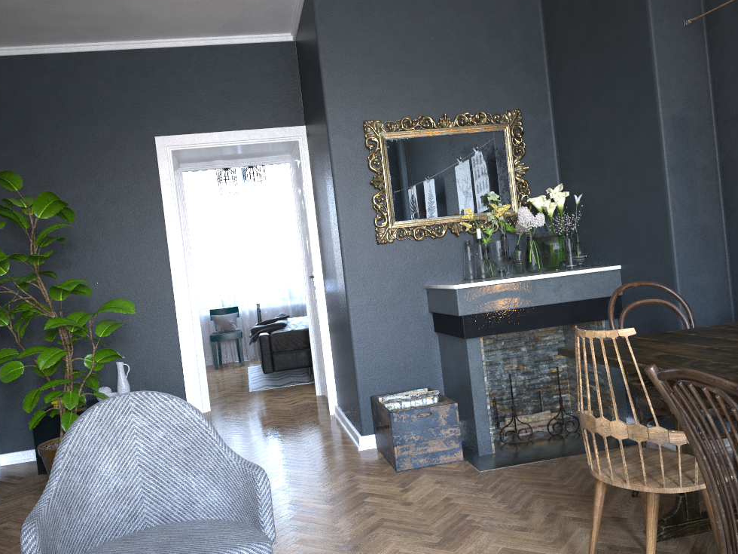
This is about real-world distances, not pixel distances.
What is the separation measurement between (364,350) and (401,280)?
0.49 meters

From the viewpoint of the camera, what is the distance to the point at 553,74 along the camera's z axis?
435 cm

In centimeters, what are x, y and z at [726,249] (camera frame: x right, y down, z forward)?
(181, -14, 340)

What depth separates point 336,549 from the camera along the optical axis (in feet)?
8.81

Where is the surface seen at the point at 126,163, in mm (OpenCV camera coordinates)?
(-1819, -846, 4999)

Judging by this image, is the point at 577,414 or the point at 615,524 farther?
the point at 577,414

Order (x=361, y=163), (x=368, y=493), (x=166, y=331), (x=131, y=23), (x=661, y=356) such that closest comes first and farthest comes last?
(x=661, y=356) < (x=368, y=493) < (x=361, y=163) < (x=131, y=23) < (x=166, y=331)

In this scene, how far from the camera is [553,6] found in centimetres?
426

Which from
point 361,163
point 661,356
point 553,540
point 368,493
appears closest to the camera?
point 661,356

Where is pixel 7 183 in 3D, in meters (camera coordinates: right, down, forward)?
(-2.09, -0.54, 3.85)

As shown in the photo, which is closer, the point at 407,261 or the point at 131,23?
the point at 407,261

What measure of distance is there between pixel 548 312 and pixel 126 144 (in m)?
3.31

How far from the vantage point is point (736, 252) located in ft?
11.0

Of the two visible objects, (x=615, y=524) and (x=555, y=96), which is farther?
(x=555, y=96)

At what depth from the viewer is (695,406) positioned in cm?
148

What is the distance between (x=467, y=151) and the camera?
14.1 feet

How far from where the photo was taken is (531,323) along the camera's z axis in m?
3.75

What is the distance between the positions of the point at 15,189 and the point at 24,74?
1452mm

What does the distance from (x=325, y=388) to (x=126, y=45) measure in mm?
3286

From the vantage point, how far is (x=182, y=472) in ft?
6.72

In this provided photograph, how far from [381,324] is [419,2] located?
80.7 inches

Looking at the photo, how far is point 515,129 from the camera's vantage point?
14.2 ft

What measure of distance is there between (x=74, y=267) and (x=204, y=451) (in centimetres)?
339
